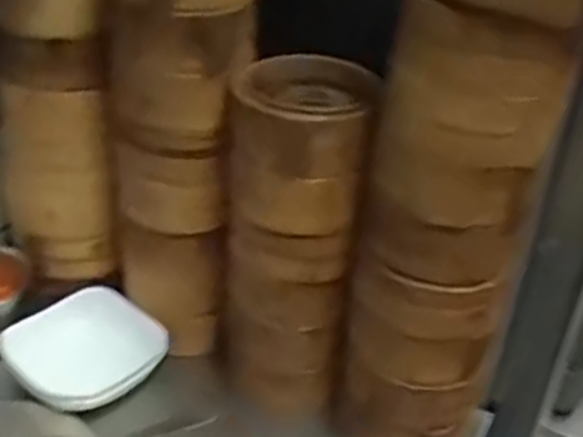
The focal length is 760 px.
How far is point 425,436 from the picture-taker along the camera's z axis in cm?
76.3

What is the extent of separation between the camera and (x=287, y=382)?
82.7cm

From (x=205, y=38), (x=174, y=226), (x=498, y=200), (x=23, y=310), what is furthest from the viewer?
(x=23, y=310)

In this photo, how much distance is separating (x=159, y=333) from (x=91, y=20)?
0.35 m

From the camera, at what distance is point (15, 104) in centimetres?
81.2

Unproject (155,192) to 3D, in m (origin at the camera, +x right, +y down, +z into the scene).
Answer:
(-0.137, -0.026, 0.767)

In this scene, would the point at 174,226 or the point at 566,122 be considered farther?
the point at 174,226

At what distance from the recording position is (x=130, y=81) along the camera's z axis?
28.54 inches

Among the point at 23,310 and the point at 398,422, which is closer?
the point at 398,422

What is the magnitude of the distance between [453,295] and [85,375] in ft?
1.31

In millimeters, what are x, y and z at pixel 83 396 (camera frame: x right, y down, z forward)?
(-222, 189, 811)

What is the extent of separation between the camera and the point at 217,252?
857 millimetres

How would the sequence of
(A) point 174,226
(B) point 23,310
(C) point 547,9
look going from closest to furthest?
(C) point 547,9, (A) point 174,226, (B) point 23,310

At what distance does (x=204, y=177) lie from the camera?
0.76 meters

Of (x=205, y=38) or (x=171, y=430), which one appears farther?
(x=171, y=430)

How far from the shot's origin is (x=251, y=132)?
0.71 metres

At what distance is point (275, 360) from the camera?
826 mm

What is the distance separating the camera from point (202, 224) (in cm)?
79.4

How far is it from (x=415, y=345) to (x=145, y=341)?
1.045 feet

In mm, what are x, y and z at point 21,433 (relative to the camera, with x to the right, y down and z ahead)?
(-278, 222, 786)

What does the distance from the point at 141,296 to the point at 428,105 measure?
45.9 cm

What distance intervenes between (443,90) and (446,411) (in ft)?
1.10

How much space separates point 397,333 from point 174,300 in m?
0.31
